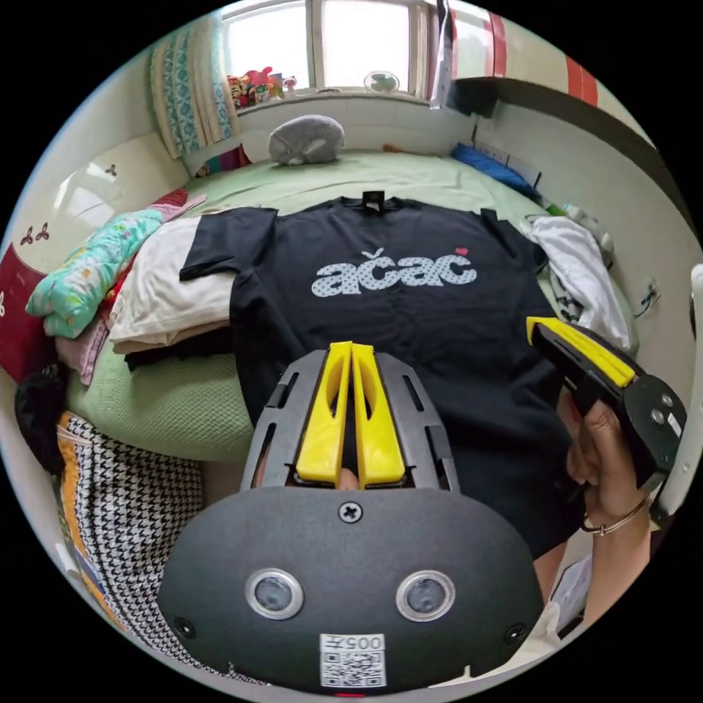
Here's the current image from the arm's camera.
**The spot at pixel <213, 194> is how far from the camera?**
70.5 cm

**The spot at pixel <369, 180> is how far from the camera?**
62.6 cm

**The spot at pixel <535, 307> is how far from the camera?**
29.7 cm

